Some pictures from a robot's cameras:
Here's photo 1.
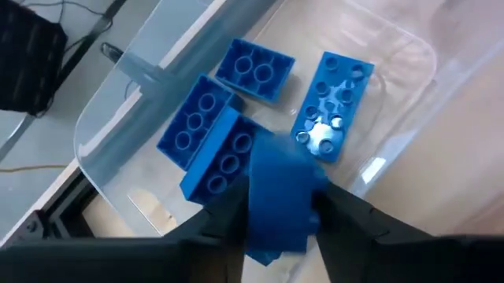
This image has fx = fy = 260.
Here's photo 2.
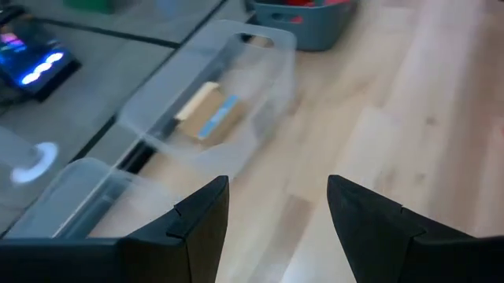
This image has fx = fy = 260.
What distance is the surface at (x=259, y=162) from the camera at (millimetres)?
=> About 310 mm.
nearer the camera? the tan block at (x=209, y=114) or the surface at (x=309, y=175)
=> The surface at (x=309, y=175).
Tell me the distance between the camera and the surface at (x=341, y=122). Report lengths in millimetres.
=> About 316 mm.
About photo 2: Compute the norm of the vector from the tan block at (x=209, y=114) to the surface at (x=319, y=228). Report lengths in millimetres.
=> About 201 mm.
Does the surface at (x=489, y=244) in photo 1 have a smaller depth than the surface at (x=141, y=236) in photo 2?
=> Yes.
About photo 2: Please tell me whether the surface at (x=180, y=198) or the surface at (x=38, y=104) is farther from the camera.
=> The surface at (x=38, y=104).
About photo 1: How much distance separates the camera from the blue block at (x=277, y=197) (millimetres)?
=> About 82 mm.
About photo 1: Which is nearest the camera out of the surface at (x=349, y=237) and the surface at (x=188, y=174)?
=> The surface at (x=349, y=237).
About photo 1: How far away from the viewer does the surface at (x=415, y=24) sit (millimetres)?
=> About 167 mm.
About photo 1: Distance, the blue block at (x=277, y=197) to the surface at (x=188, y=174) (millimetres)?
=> About 98 mm.
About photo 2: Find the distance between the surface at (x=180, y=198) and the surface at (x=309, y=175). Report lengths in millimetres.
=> About 154 mm.
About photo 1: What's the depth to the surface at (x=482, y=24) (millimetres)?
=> About 156 mm.
